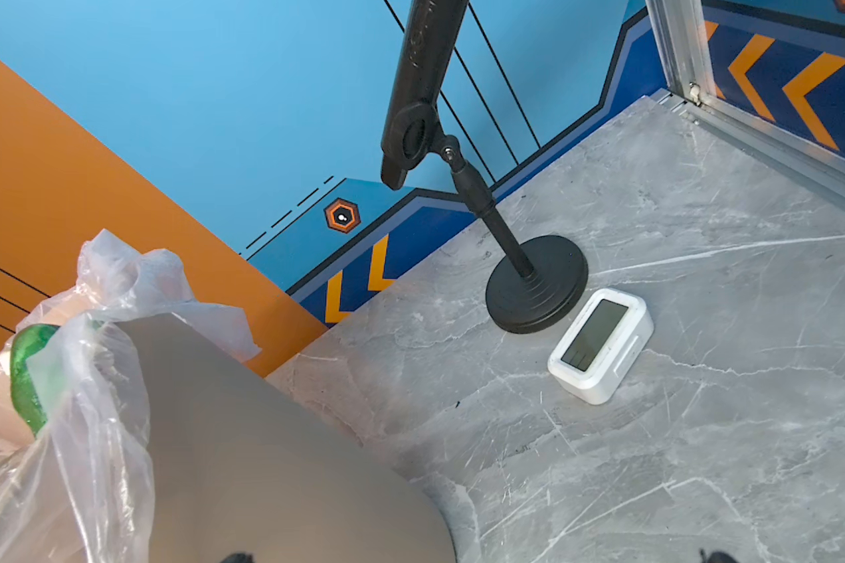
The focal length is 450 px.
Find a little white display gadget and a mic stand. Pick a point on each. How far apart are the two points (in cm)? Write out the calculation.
Little white display gadget: at (612, 328), depth ~ 36.7 cm
Mic stand: at (537, 281), depth ~ 45.9 cm
Offset across the image ~ 6.6 cm
Depth offset = 45.9 - 36.7 = 9.2 cm
Total distance = sqrt(offset across the image**2 + depth offset**2) = sqrt(6.6**2 + 9.2**2) = 11.3 cm
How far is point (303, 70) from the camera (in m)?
0.481
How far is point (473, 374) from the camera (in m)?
0.464
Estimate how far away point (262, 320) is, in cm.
64.9
